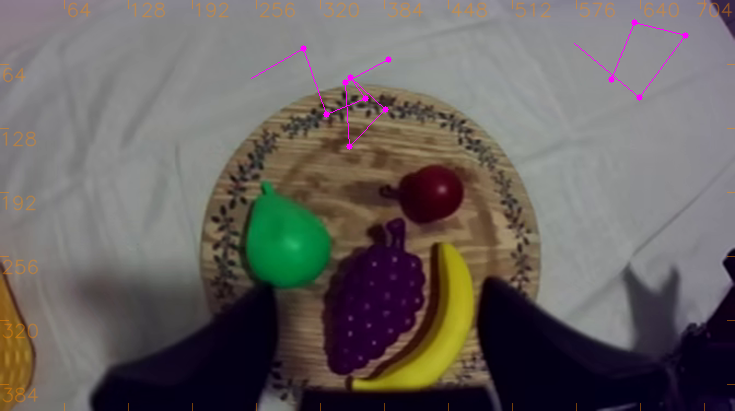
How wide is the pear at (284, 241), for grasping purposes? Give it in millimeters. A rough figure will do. 71
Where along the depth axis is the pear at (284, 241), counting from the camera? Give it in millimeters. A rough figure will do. 316
